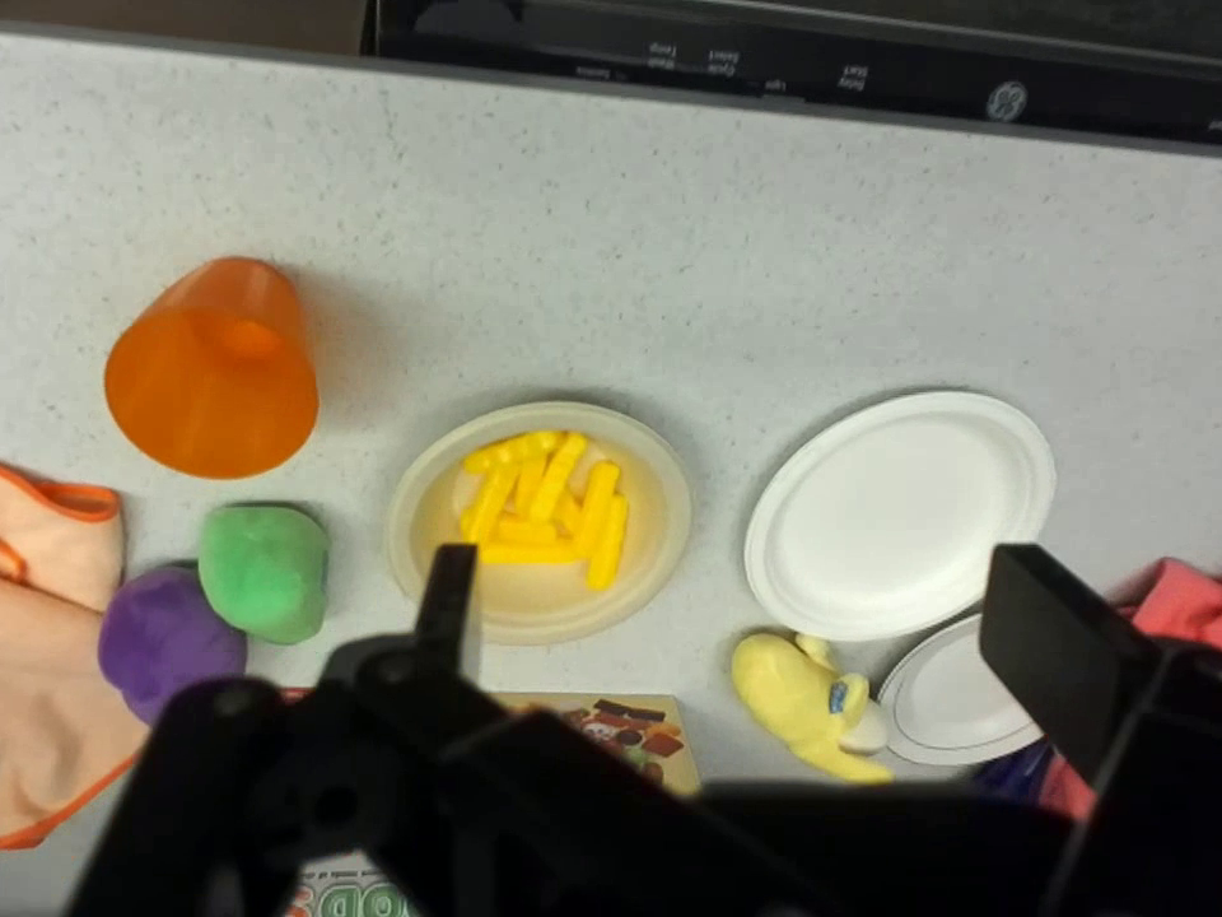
Suppose the image is a map with north at the bottom. Is the purple ball north of the translucent orange cup? Format: JSON

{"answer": "yes"}

If you had to point to where the plain round white plate located at (915,485) is, would you point left or right of centre? Format: JSON

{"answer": "right"}

